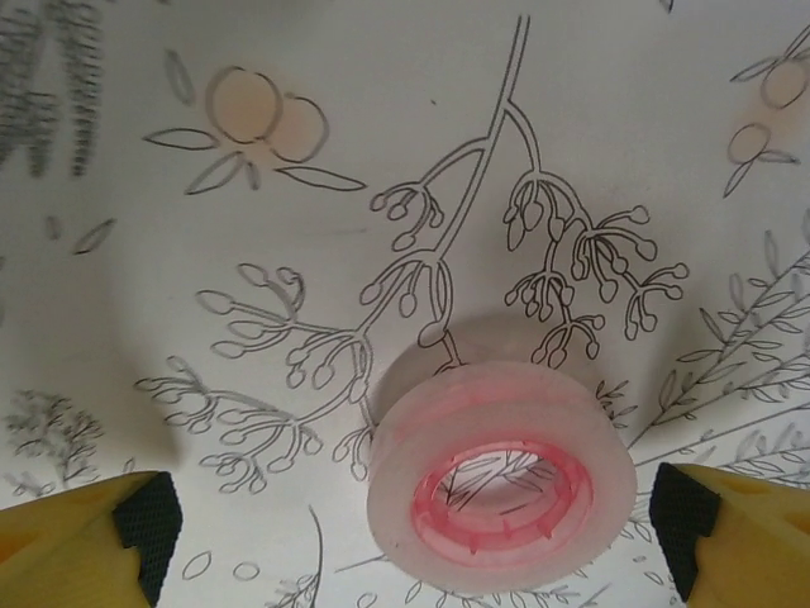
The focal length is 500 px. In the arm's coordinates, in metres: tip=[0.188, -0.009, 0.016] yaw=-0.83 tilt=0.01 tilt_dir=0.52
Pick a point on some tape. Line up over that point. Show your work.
Tape: at (508, 407)
Spot straight below the gripper: (414, 492)
Gap right in the picture ≈ 0.016 m
Gap up in the picture ≈ 0.021 m
Picture right, in the arm's axes = (cos(yaw), sin(yaw)) = (cos(-0.83), sin(-0.83)) = (0.675, -0.738)
Picture up, in the arm's axes = (-sin(yaw), cos(yaw)) = (0.738, 0.675)
Move = gap right × picture right + gap up × picture up = 0.016 × (0.675, -0.738) + 0.021 × (0.738, 0.675) = (0.026, 0.002) m
Goal = tip + move = (0.188, -0.009) + (0.026, 0.002) = (0.214, -0.007) m
Distance to move = √(0.026² + 0.002²) = 0.026 m
Already lined up (within 0.02 m)? 0.026 ≥ 0.02, so no
